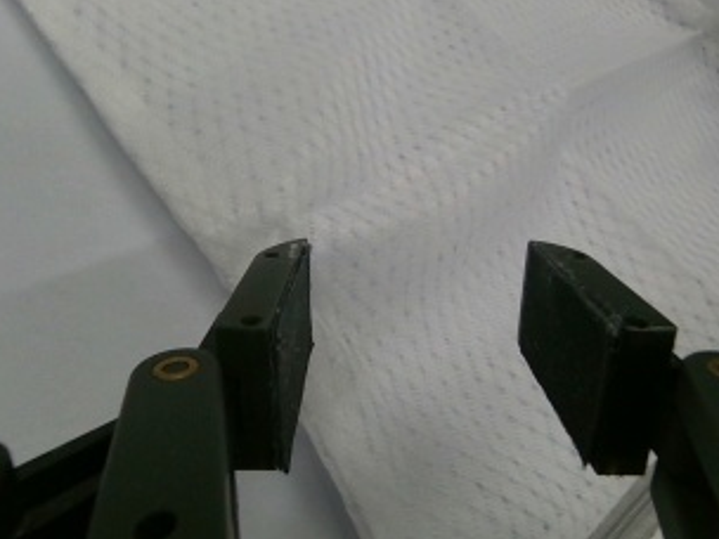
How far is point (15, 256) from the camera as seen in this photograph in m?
0.120

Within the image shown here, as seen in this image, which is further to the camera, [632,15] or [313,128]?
[632,15]

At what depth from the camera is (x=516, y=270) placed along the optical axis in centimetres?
16.7

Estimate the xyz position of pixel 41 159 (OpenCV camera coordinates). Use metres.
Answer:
(-0.081, -0.028, 0.131)

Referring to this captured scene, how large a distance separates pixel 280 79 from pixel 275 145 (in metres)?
0.025

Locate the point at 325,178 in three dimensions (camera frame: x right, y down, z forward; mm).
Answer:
(-10, -27, 153)

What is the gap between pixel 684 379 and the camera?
0.227 ft

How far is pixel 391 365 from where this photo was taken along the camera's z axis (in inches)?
5.12

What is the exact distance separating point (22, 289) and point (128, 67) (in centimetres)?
7.0

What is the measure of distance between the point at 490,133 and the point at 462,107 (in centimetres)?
1.4

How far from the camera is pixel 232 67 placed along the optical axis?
15.8 centimetres

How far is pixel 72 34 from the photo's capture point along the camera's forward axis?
0.146 meters

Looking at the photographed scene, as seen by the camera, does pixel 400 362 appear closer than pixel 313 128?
Yes

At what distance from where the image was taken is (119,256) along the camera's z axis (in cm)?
12.8

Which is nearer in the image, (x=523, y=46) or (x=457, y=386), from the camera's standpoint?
(x=457, y=386)

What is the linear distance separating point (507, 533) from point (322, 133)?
0.407 feet

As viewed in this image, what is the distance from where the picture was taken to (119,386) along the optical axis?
0.117 metres
